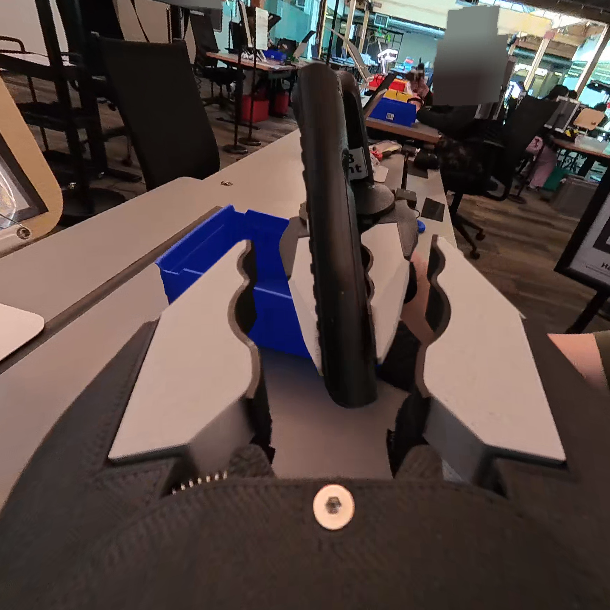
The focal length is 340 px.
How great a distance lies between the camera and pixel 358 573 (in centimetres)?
4.7

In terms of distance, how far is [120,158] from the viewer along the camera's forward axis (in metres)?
2.718

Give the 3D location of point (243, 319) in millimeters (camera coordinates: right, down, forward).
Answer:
(-17, 3, 104)

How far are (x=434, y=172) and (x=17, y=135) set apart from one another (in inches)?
59.18

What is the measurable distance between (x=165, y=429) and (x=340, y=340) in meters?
0.098

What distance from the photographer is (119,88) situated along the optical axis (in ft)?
2.820

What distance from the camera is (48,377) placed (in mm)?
416

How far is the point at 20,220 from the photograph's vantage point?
383 millimetres

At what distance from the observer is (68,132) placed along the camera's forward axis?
1810 mm

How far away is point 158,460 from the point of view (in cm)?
6.7

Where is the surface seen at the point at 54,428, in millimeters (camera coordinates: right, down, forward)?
(-47, 22, 75)

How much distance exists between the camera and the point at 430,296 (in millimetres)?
103

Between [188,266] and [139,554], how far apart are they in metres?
0.476

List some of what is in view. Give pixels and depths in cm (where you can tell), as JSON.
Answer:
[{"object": "blue bin", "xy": [206, 258]}, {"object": "grey table", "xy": [69, 281], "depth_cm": 53.8}, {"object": "black remote control", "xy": [329, 192], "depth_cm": 14.9}]
